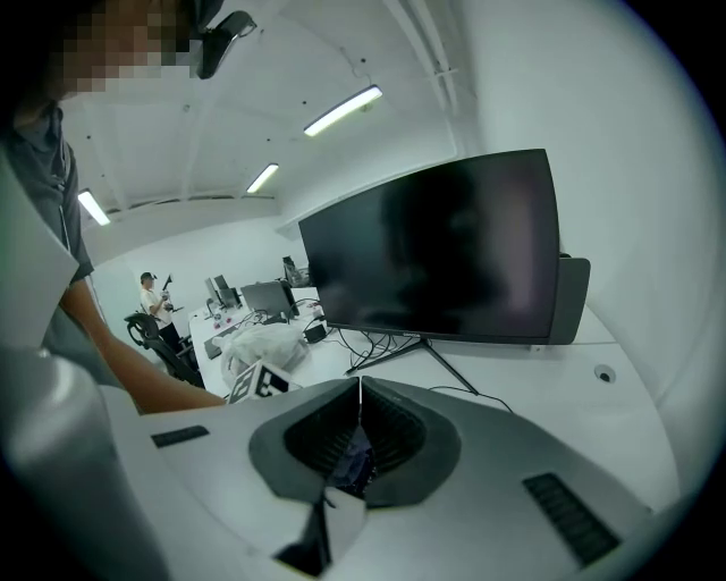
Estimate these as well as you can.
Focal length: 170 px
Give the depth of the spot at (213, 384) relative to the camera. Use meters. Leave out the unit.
0.52
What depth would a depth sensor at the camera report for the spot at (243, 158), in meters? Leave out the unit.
2.45
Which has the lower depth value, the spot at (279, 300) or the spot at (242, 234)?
spot at (279, 300)
